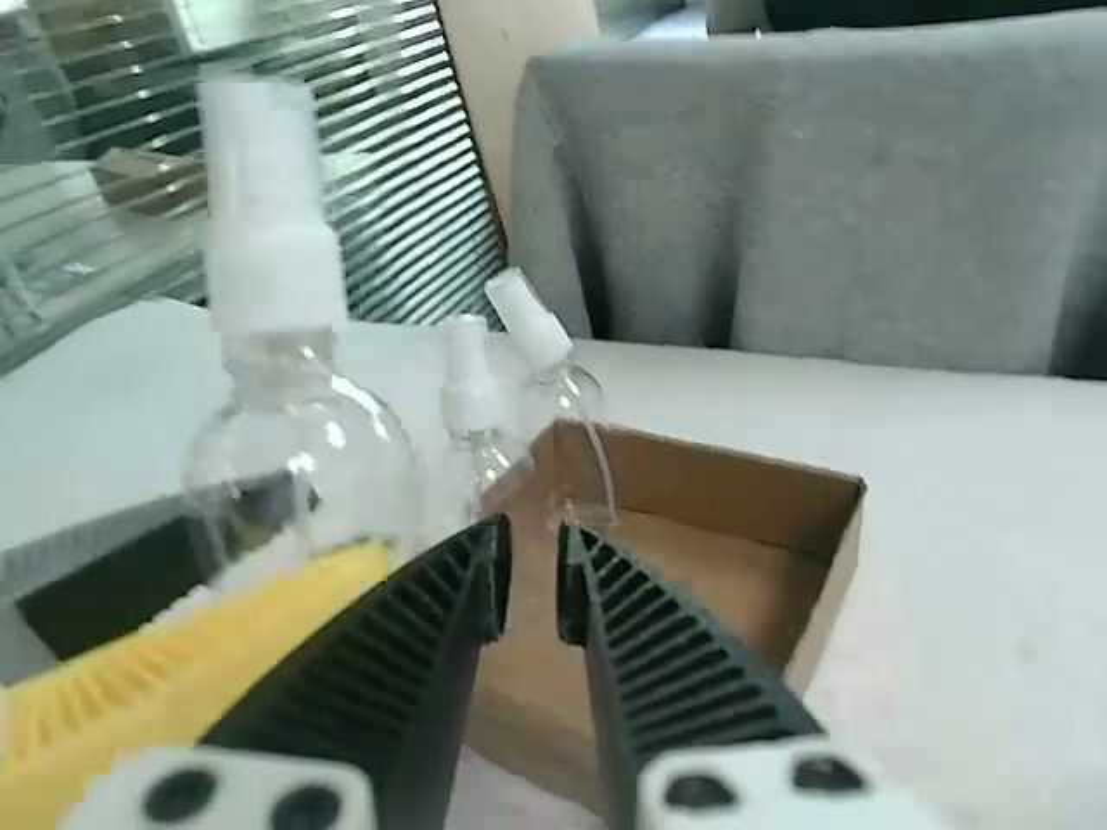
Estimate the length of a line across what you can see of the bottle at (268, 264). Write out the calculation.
True span ~ 8.9 cm
Endpoints: (241, 79), (312, 556)
Span in the image = sqrt((312 - 241)**2 + (556 - 79)**2) = 482 px
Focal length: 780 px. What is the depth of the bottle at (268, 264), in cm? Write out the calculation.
Depth = focal length * true span / span in the image = 780 * 8.9 / 482 = 14.4 cm
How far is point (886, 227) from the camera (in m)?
0.493
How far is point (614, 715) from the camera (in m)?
0.089
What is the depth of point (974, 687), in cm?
30.5
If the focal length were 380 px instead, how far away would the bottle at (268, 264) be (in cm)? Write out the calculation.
Depth = focal length * true span / span in the image = 380 * 8.9 / 482 = 7.0 cm
